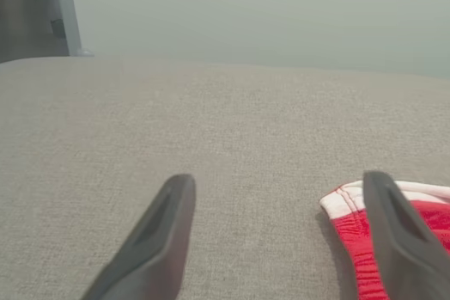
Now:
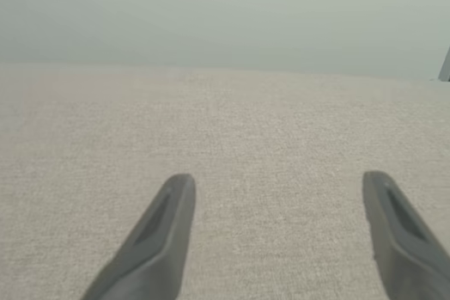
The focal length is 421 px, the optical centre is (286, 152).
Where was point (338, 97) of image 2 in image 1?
out of view
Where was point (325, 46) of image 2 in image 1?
[442, 54]
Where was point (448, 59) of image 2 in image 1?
out of view
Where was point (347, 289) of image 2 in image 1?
out of view
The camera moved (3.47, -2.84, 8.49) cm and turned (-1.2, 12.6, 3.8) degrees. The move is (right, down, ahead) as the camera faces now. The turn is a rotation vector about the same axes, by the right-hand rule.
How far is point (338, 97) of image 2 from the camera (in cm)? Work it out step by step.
Match in image 1: out of view, so can't triangulate
Depth by eye ≈ 39.8 cm
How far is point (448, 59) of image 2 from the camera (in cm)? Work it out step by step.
Match in image 1: out of view, so can't triangulate
Depth by eye ≈ 82.9 cm
